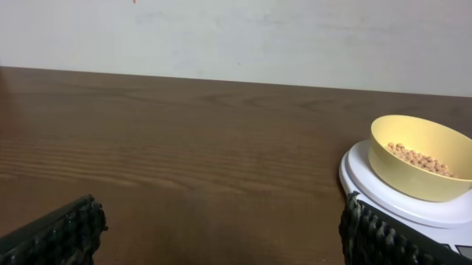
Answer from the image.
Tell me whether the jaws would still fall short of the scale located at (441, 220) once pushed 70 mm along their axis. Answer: Yes.
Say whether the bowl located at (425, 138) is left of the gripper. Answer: No.
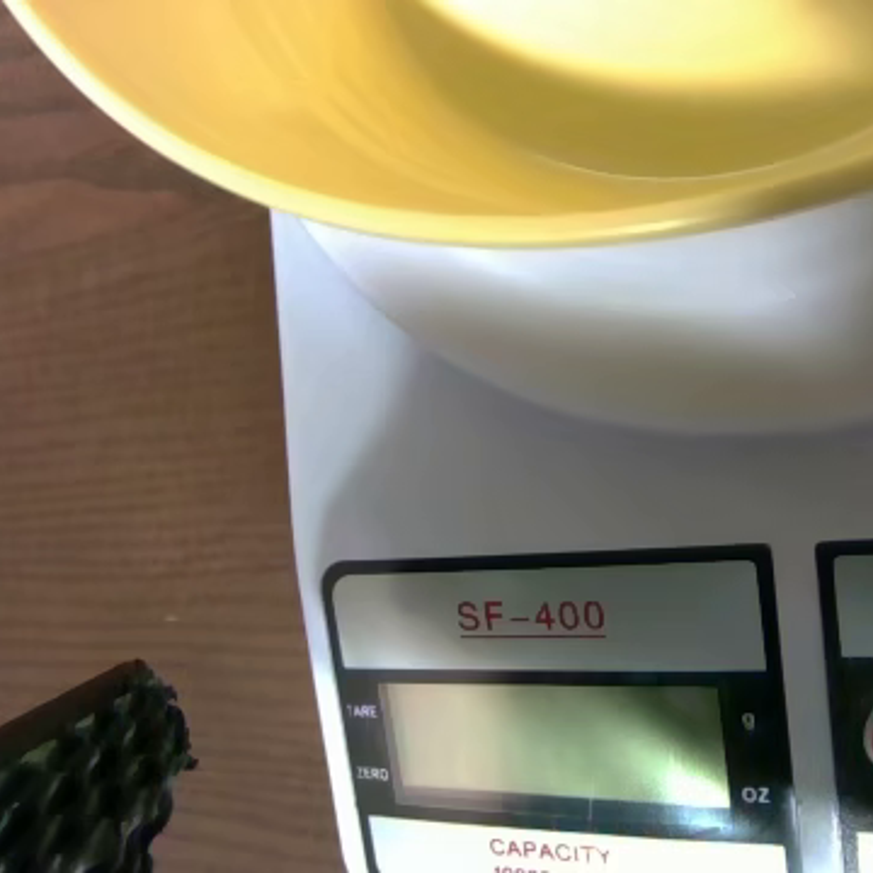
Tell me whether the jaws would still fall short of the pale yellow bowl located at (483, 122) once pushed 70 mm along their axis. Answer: No.
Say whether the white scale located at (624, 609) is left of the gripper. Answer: No.
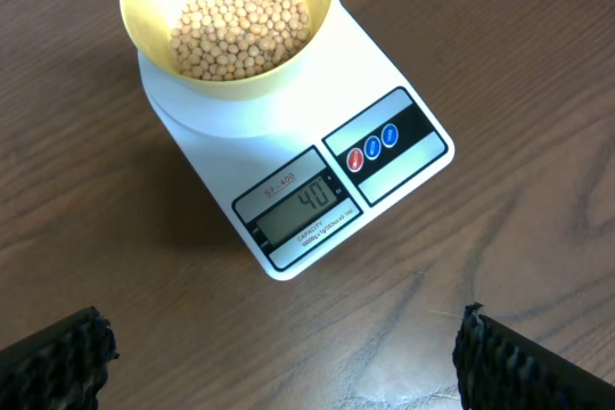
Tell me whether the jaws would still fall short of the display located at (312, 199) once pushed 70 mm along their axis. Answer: Yes.
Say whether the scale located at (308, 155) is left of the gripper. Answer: No.
